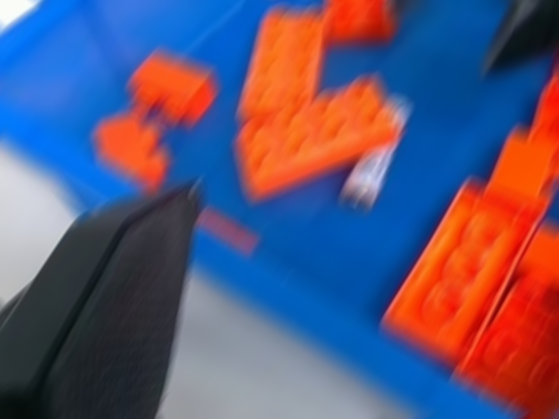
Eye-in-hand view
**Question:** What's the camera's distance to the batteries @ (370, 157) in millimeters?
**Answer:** ~231 millimetres.

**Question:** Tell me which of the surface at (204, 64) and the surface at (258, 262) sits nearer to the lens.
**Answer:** The surface at (258, 262).

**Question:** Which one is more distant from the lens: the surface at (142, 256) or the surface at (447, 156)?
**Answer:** The surface at (447, 156).

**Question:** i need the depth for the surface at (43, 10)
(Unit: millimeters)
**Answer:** ~225 millimetres.

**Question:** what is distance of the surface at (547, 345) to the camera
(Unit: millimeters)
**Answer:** ~185 millimetres.

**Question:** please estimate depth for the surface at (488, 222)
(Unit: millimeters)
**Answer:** ~210 millimetres.

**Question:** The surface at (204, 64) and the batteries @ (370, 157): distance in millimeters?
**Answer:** ~96 millimetres.

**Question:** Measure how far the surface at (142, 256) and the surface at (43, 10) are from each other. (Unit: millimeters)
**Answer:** ~176 millimetres.

